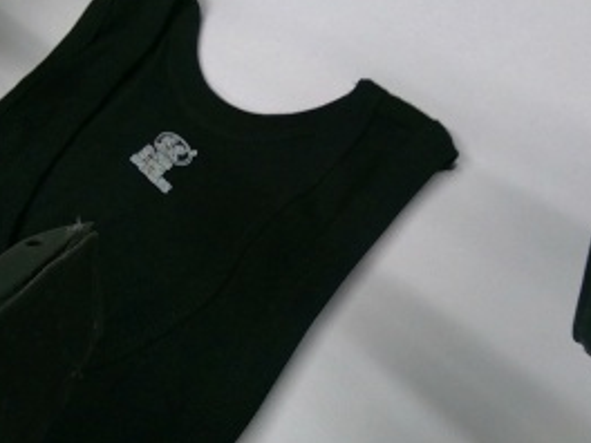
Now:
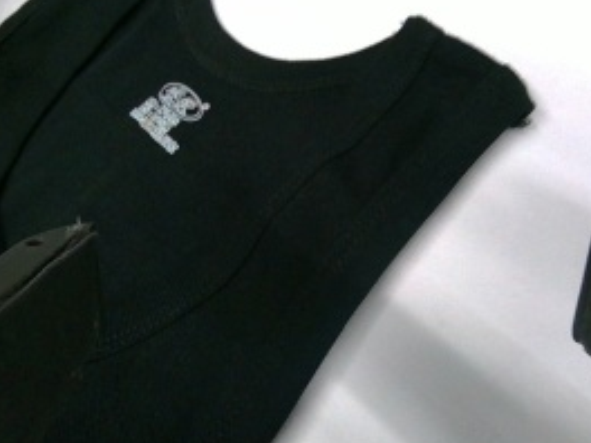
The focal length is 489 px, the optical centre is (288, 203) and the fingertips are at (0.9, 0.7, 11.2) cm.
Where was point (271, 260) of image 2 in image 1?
[246, 281]
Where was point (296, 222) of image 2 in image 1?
[267, 250]
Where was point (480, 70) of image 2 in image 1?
[416, 124]
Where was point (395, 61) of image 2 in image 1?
[348, 116]
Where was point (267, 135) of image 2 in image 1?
[244, 177]
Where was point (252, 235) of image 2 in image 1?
[231, 260]
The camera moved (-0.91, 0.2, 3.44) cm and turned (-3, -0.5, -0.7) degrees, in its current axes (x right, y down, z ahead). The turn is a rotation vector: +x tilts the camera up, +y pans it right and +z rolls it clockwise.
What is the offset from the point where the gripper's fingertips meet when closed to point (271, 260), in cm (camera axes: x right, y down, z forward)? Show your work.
Match in image 1: (246, 281)
Lens distortion: small
Corrected for the turn = (246, 281) rotated by (3, 0.5, 0.7) degrees = (250, 254)
Shift in x = 250 - 271 = -21 px
Pixels from centre = 250 - 288 = -38 px
Depth = (focal length × move right - pixels from centre × move ahead) / shift = (489 × (-0.91) - (-38) × 3.44) / (-21) = (-444.99 - (-130.72)) / (-21) = -314.27 / (-21) = 15.0 cm
Right of the camera = (x - centre x) × depth / focal length = (271 - 288) × 15.0 / 489 = -0.5 cm
Down from the camera = (y - centre y) × depth / focal length = (260 - 203) × 15.0 / 489 = 1.7 cm
Offset = (right, down, depth) - fingertips = (-0.5, 1.7, 15.0) - (0.9, 0.7, 11.2) = (-1.4, 1.0, 3.8) cm
If I closed now, would that point be between the fingertips? no
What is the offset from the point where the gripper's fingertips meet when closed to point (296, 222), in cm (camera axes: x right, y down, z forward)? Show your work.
Match in image 1: (267, 250)
Lens distortion: small
Corrected for the turn = (267, 250) rotated by (3, 0.5, 0.7) degrees = (271, 224)
Shift in x = 271 - 296 = -25 px
Pixels from centre = 271 - 288 = -17 px
Depth = (focal length × move right - pixels from centre × move ahead) / shift = (489 × (-0.91) - (-17) × 3.44) / (-25) = (-444.99 - (-58.48)) / (-25) = -386.51 / (-25) = 15.5 cm
Right of the camera = (x - centre x) × depth / focal length = (296 - 288) × 15.5 / 489 = 0.3 cm
Down from the camera = (y - centre y) × depth / focal length = (222 - 203) × 15.5 / 489 = 0.6 cm
Offset = (right, down, depth) - fingertips = (0.3, 0.6, 15.5) - (0.9, 0.7, 11.2) = (-0.6, -0.1, 4.3) cm
If I closed now, would that point be between the fingertips? no
